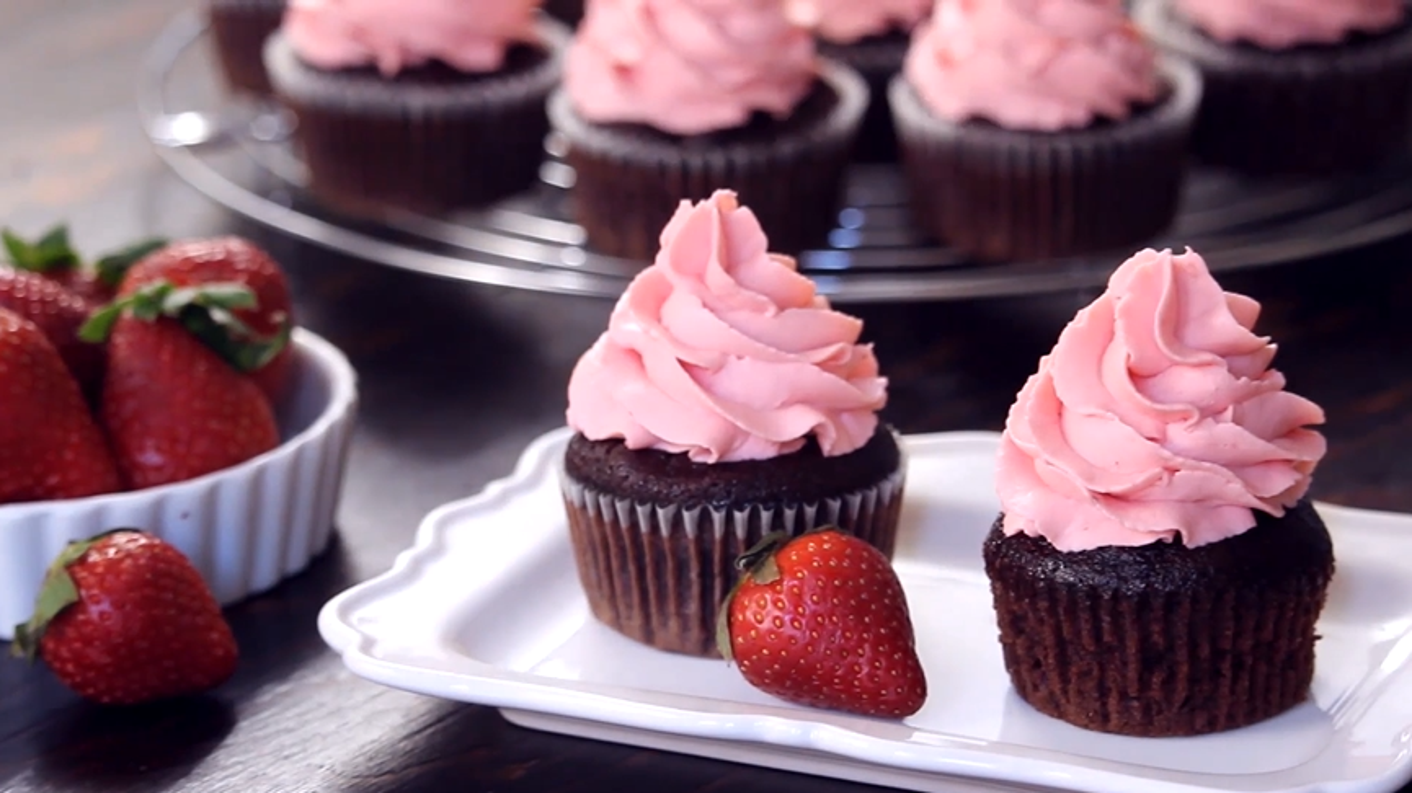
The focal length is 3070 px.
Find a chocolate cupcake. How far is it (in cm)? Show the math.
Position in the image: (1159, 516)
Opposite edges: (1156, 735), (1163, 252)
Apparent size = sqrt((1163 - 1156)^2 + (735 - 252)^2) = 483 px
Physical size ≈ 9.1 cm
Depth = focal length * physical size / apparent size = 3070 * 9.1 / 483 = 57.8 cm
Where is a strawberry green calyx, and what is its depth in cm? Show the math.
Position in the image: (198, 318)
Opposite edges: (93, 312), (288, 335)
Apparent size = sqrt((288 - 93)^2 + (335 - 312)^2) = 196 px
Physical size ≈ 4.3 cm
Depth = focal length * physical size / apparent size = 3070 * 4.3 / 196 = 67.4 cm
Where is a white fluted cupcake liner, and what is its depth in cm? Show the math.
Position in the image: (697, 553)
Opposite edges: (580, 576), (900, 511)
Apparent size = sqrt((900 - 580)^2 + (576 - 511)^2) = 327 px
Physical size ≈ 6.7 cm
Depth = focal length * physical size / apparent size = 3070 * 6.7 / 327 = 62.9 cm
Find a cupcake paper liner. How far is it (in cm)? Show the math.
Position in the image: (1153, 643)
Opposite edges: (999, 627), (1313, 656)
Apparent size = sqrt((1313 - 999)^2 + (656 - 627)^2) = 315 px
Physical size ≈ 6.0 cm
Depth = focal length * physical size / apparent size = 3070 * 6.0 / 315 = 58.5 cm
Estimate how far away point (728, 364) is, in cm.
62.5
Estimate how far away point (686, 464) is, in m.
0.626
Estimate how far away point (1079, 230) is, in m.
0.864
